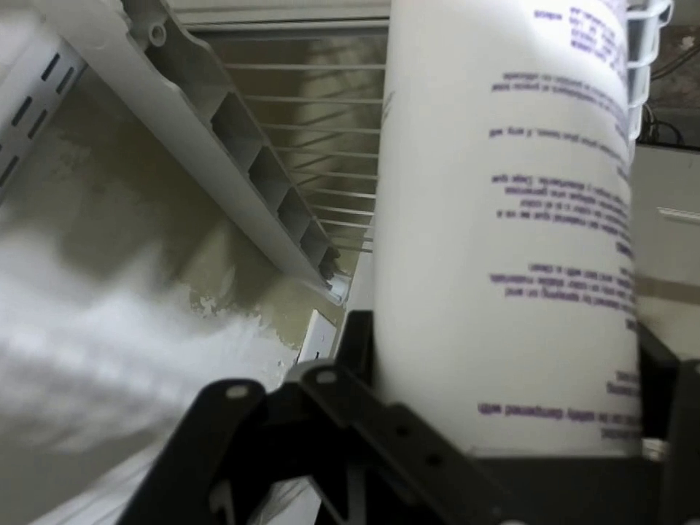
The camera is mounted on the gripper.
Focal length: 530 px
Tell me the distance from the viewpoint to the spray bottle near column 501, row 240. [m] 0.122 metres
Measure the spray bottle near column 501, row 240 to the point at column 506, row 297, straight line. [m] 0.013 metres
How far does the point at column 475, row 256 lie from the point of view of this shot (m)? 0.122 metres
